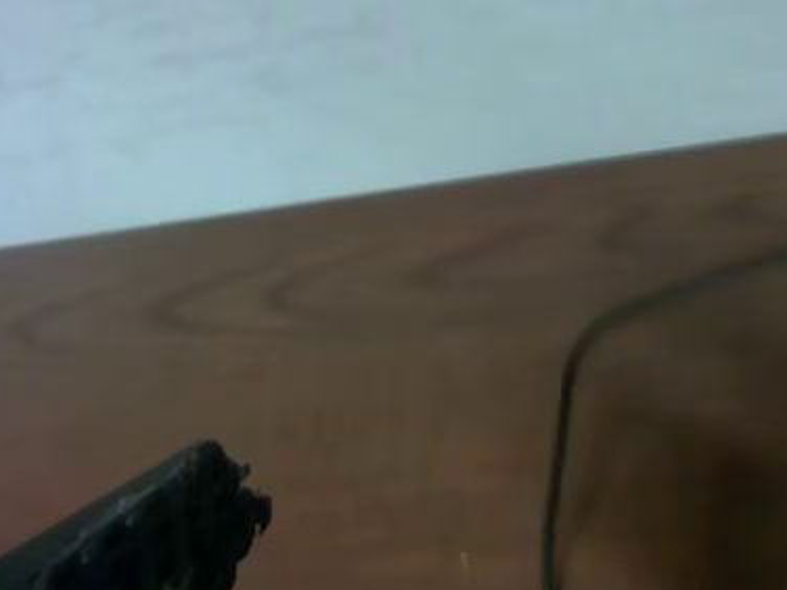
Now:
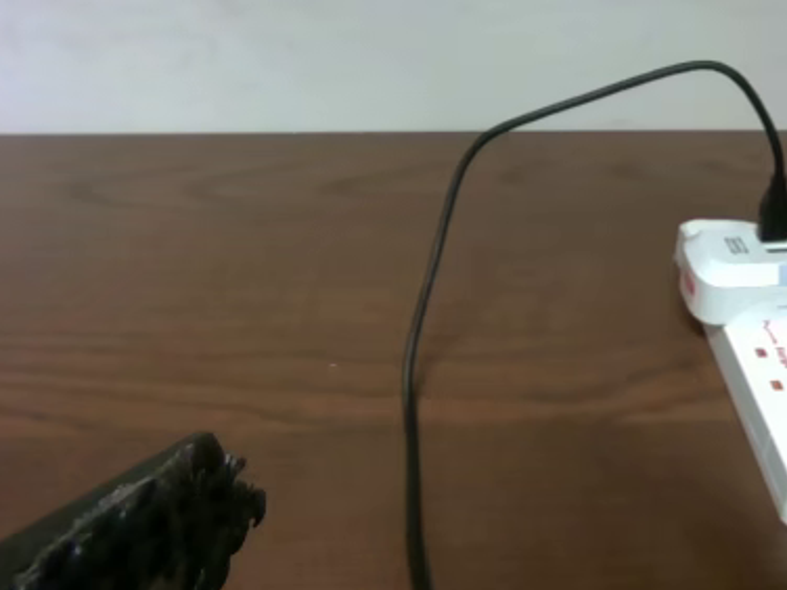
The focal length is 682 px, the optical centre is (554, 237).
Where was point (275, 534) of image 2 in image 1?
out of view
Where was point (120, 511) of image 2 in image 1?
on the gripper
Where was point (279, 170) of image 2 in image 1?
[361, 256]
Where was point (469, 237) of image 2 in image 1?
[579, 341]
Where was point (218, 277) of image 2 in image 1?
[325, 430]
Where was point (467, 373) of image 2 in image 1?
[609, 561]
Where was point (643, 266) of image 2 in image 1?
[783, 370]
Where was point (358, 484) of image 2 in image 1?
out of view
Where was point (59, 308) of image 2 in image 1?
hidden
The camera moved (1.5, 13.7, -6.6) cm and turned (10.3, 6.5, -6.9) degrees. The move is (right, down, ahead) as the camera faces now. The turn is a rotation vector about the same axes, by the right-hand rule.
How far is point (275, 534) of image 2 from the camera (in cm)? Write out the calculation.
In image 1: out of view, so can't triangulate
Estimated depth ≈ 27.1 cm
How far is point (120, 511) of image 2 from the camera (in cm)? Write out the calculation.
In image 1: it moves with the camera, so can't triangulate
Estimated depth ≈ 7.1 cm
